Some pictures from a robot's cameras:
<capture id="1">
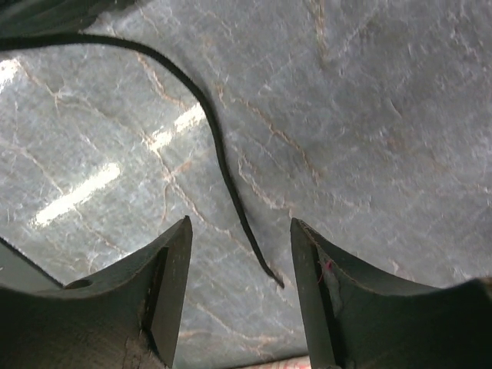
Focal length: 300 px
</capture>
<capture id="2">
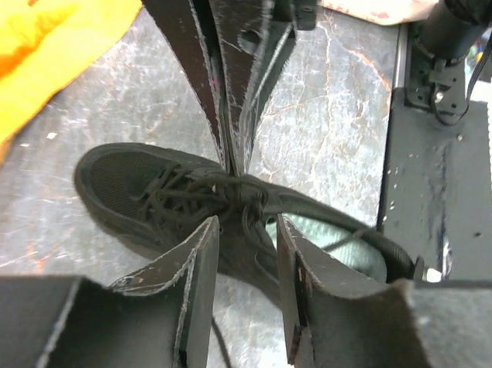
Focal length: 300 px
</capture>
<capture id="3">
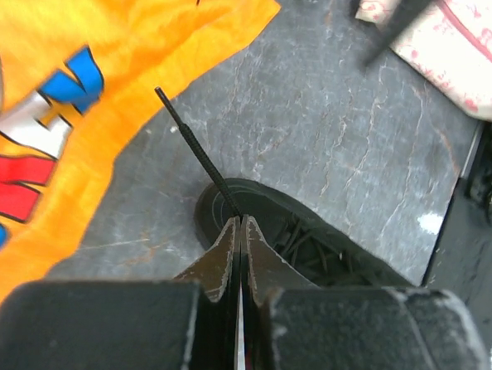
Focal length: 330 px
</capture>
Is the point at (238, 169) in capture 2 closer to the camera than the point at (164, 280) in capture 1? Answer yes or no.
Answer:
No.
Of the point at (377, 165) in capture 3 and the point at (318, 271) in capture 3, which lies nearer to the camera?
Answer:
The point at (318, 271) in capture 3.
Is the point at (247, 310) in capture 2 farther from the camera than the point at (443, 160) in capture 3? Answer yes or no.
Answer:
No.
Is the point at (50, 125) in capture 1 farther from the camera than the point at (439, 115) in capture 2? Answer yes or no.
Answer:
No.
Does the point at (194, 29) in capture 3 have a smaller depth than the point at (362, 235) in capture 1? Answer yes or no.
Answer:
No.
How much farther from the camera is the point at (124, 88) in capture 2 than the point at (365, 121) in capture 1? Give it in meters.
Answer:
0.203 m.
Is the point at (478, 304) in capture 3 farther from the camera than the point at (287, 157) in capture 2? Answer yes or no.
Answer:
Yes.
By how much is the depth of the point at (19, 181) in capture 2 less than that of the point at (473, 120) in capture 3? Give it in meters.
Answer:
0.179 m.
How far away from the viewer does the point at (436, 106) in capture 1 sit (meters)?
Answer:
About 0.140 m.
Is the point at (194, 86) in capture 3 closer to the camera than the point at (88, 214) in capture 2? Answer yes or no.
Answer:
No.
